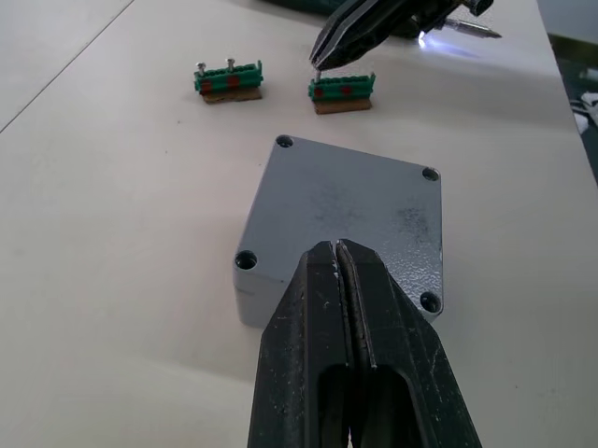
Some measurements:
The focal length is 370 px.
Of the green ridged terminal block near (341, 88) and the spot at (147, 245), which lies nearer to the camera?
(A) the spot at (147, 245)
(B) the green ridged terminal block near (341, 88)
(A) the spot at (147, 245)

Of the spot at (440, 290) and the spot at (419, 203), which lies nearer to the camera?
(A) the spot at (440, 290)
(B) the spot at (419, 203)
(A) the spot at (440, 290)

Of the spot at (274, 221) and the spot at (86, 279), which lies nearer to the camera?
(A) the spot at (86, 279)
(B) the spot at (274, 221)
(B) the spot at (274, 221)

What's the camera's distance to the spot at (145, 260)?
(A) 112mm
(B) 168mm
(B) 168mm

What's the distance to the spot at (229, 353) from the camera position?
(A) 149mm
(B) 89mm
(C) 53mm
(A) 149mm

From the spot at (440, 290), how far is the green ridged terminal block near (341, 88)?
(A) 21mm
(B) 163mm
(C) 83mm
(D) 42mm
(B) 163mm

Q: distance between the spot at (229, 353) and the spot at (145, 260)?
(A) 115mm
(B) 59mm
(B) 59mm

